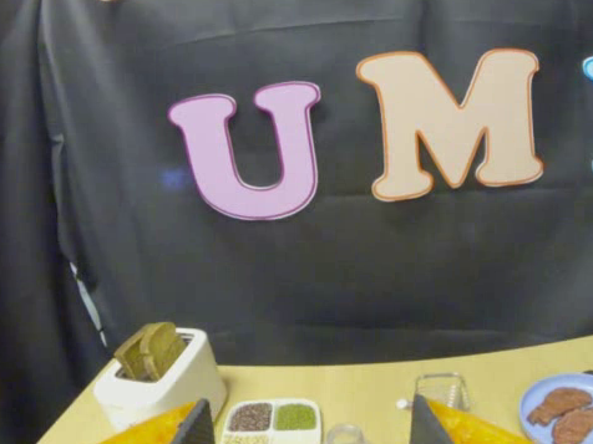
Where along the depth axis is the spot at (180, 311), counting from the camera? Answer in inches. Leave out the unit. -> 35.6
What's the as-the-crow-flies distance from the spot at (180, 311) to the spot at (275, 239)? Answer in inches. Leave out the unit. -> 12.4
how far away is the spot at (191, 184) from the camera in this shot
Answer in inches. Leave out the unit. -> 32.3
Find the distance between the spot at (558, 107) and the camera. Answer in inches. Leave out the unit. -> 25.9
Do you think the spot at (87, 295) or the spot at (414, 367) is closer to the camera? -> spot at (414, 367)
Depth estimate for the spot at (447, 168), please. Answer in inches. Leave out the unit. -> 28.2
